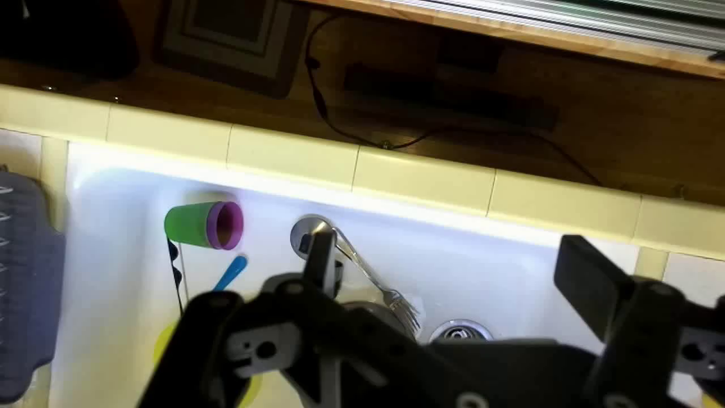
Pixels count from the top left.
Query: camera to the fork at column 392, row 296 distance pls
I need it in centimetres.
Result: Around 66.7 centimetres
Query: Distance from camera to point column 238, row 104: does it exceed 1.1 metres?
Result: Yes
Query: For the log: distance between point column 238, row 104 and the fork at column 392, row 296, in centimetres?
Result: Around 128.7 centimetres
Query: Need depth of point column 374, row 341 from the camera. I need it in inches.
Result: Around 3.4 inches
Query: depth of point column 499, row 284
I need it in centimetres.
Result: Around 64.7 centimetres
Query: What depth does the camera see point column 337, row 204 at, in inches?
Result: Around 21.0 inches
